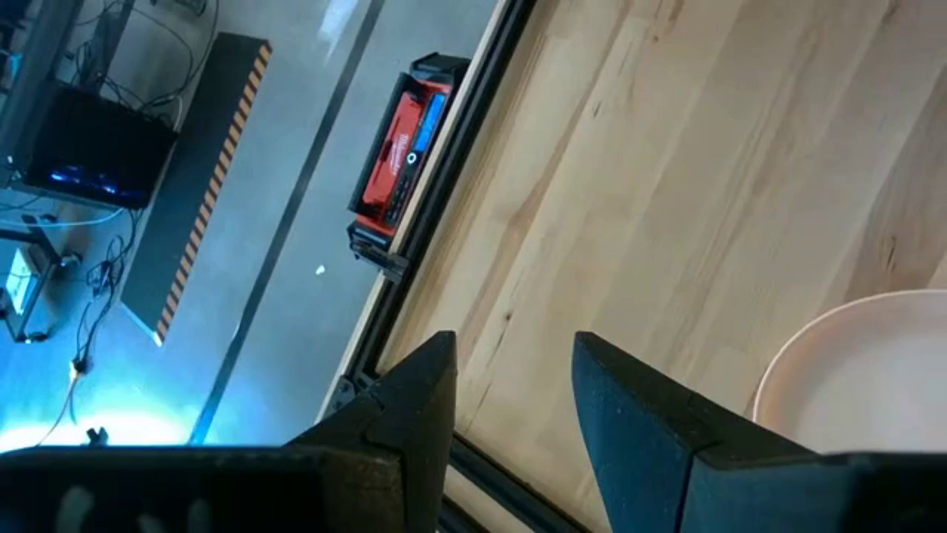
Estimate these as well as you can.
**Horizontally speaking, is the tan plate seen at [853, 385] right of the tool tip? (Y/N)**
Y

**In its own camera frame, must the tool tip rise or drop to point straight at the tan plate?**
down

